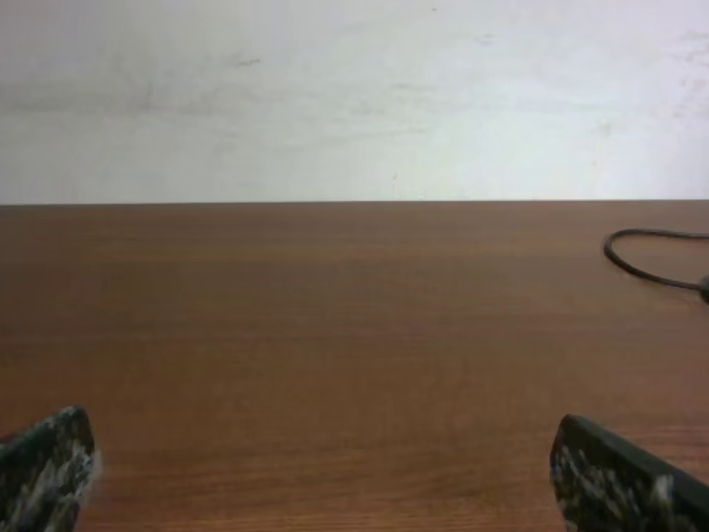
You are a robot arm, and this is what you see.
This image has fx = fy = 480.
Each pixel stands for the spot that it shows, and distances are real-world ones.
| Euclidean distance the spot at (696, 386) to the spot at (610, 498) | 35cm |
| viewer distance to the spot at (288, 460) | 29cm |
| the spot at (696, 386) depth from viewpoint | 36cm |
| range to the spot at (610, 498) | 8cm |
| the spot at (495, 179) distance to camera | 64cm |
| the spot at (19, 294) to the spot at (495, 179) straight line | 55cm |
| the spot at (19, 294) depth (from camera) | 42cm |
